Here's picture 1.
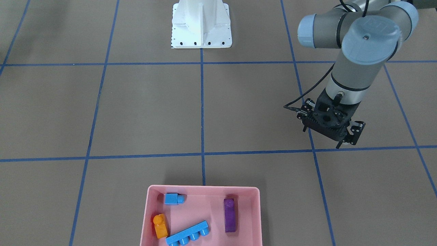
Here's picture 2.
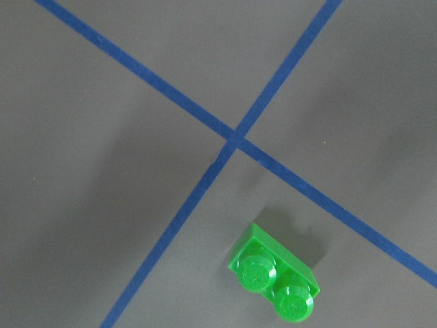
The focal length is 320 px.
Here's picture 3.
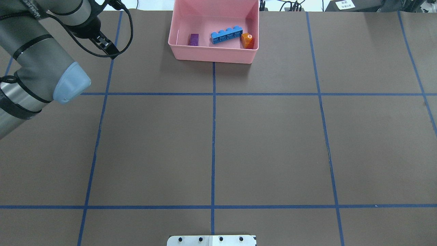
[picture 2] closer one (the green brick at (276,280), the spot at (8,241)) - the green brick at (276,280)
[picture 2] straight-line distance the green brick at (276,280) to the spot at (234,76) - 0.16 m
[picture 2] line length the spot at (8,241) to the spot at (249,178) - 0.23 m
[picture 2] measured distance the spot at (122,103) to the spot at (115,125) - 0.02 m
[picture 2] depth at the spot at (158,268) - 0.28 m
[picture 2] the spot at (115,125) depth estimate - 0.27 m
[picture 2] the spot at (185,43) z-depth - 0.26 m
